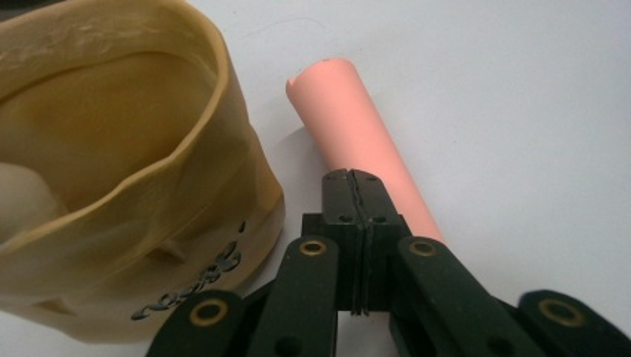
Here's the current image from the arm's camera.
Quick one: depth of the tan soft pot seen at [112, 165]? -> 12 cm
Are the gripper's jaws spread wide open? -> No, the two jaws are pressed together.
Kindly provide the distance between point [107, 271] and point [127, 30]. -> 6 cm
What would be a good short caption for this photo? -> Gripper above a pink cylinder beside a tan container
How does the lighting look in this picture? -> The lighting is soft and fairly dim, with only faint shadows on the pale surface.
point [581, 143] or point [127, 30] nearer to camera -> point [127, 30]
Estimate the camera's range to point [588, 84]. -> 16 cm
